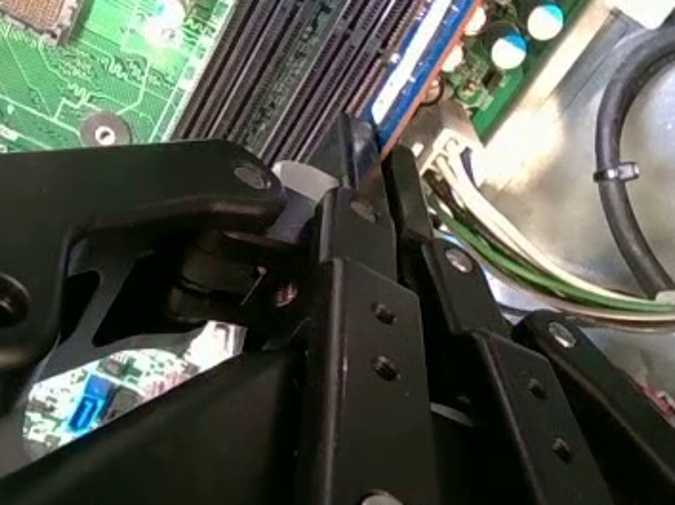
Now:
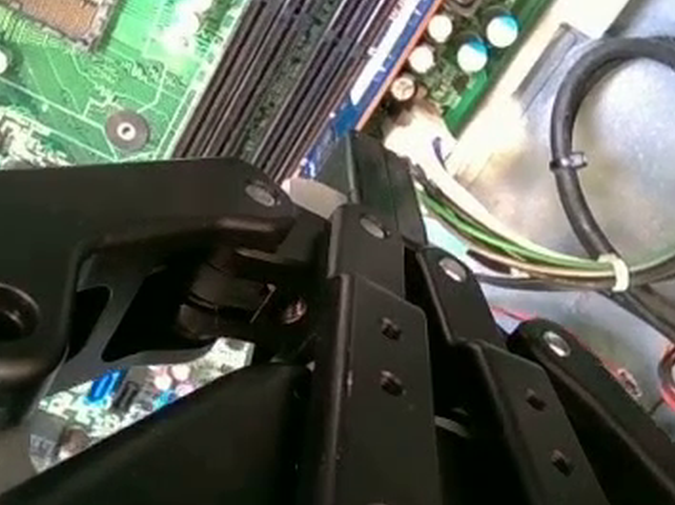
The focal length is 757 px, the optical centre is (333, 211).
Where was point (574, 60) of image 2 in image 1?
[625, 53]
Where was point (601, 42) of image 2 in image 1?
[658, 33]
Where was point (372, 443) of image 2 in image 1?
on the gripper
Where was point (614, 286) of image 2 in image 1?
out of view
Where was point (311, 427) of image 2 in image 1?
on the gripper
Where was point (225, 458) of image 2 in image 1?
on the gripper
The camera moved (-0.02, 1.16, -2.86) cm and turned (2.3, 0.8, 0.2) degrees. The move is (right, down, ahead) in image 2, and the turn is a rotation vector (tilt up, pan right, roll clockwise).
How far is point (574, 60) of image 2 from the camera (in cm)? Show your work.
Match in image 1: (625, 53)
Lens distortion: small
Corrected for the turn = (625, 53) rotated by (-2.3, -0.8, -0.2) degrees = (610, 84)
Disparity in x = 610 − 574 = 36 px
Pixels from centre = 610 − 333 = 277 px
Depth = (focal length × move right − pixels from centre × move ahead) ÷ disparity = (757 × (-0.02) − 277 × (-2.86)) ÷ 36 = (-15.14 − (-792.22)) ÷ 36 = 777.08 ÷ 36 = 21.6 cm
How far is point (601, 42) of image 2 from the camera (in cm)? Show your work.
Match in image 1: (658, 33)
Lens distortion: small
Corrected for the turn = (658, 33) rotated by (-2.3, -0.8, -0.2) degrees = (642, 65)
Disparity in x = 642 − 601 = 41 px
Pixels from centre = 642 − 333 = 309 px
Depth = (focal length × move right − pixels from centre × move ahead) ÷ disparity = (757 × (-0.02) − 309 × (-2.86)) ÷ 41 = (-15.14 − (-883.74)) ÷ 41 = 868.6 ÷ 41 = 21.2 cm
